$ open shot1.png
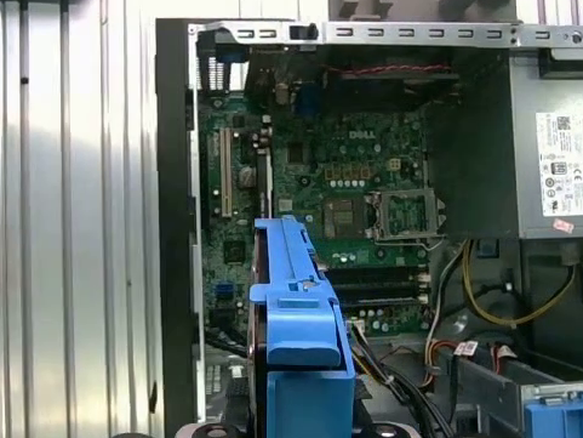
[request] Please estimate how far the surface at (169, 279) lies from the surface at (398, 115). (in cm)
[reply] 30.7
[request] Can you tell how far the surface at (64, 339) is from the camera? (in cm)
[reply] 46.1
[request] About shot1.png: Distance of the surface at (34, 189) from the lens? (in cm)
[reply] 46.3
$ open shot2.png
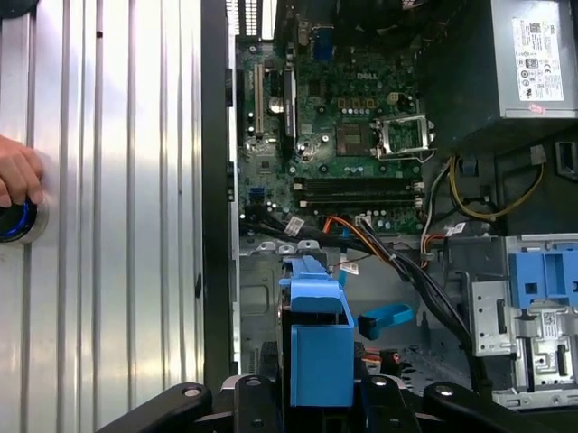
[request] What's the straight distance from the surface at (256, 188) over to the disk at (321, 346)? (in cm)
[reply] 32.5
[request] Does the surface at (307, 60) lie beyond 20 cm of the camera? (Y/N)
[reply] Y
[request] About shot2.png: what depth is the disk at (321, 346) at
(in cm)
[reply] 11.3
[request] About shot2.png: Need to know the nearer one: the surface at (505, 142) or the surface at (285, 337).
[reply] surface at (285, 337)
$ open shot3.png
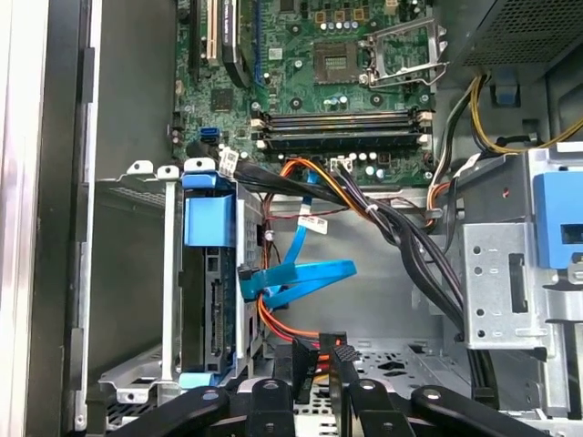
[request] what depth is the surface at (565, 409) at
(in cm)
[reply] 16.8
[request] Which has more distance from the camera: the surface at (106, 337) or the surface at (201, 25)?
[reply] surface at (201, 25)
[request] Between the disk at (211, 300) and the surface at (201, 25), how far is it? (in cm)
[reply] 28.8
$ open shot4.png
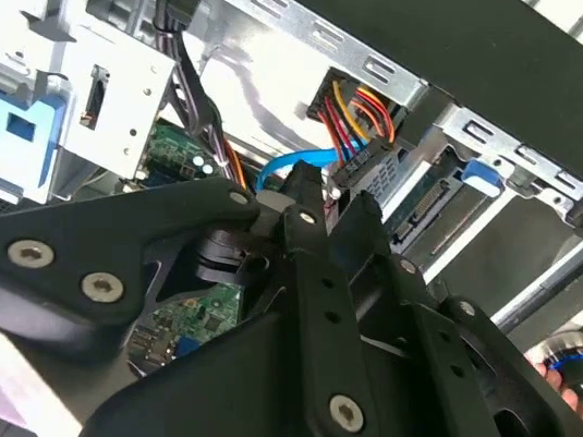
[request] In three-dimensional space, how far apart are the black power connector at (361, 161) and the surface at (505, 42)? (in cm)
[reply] 6.2
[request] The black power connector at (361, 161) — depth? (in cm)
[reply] 16.0
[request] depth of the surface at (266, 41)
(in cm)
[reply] 31.6
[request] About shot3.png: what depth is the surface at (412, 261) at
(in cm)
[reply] 22.4
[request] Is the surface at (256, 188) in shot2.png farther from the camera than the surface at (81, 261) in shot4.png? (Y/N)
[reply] Y
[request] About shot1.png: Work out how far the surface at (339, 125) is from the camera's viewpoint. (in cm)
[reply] 49.1
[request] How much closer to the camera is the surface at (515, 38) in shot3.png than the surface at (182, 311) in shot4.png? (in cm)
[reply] 18.9
